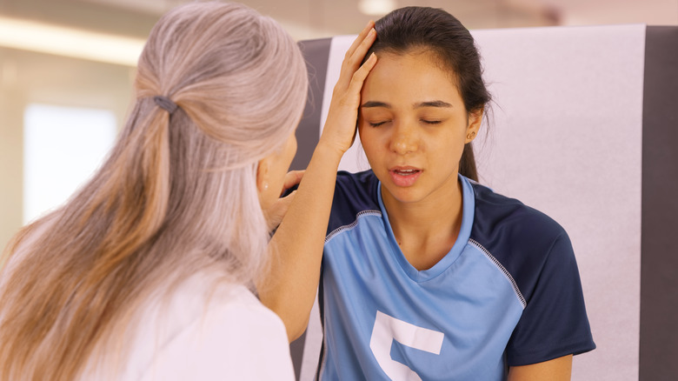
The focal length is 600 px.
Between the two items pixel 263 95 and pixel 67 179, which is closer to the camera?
pixel 263 95

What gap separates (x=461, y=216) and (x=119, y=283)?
1.94ft

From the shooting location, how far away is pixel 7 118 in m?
2.47

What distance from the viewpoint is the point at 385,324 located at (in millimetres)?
946

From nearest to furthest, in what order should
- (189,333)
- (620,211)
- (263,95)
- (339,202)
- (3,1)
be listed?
(189,333) → (263,95) → (339,202) → (620,211) → (3,1)

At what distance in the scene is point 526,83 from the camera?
1.31 metres

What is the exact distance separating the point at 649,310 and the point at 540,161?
373 millimetres

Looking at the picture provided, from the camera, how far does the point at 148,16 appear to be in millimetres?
2754

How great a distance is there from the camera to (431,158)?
0.90 meters

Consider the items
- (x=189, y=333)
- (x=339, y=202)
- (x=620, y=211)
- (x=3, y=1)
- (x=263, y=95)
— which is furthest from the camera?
(x=3, y=1)

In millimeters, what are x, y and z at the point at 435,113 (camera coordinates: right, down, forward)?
(145, -115, 896)

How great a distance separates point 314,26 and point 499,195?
2.05 m

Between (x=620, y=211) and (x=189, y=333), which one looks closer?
(x=189, y=333)

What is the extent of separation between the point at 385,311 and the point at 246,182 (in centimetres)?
41

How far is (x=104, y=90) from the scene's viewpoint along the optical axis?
8.93 ft

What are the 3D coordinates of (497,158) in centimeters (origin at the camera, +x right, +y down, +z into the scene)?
(35, -7, 133)

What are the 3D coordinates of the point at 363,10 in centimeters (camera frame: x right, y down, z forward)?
(12, -84, 278)

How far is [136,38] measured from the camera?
108 inches

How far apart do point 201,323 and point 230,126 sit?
0.20 metres

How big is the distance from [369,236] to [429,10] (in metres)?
0.38

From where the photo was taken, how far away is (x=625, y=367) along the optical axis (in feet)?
4.04

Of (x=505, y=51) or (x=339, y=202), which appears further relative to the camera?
(x=505, y=51)

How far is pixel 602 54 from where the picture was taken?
4.17 feet
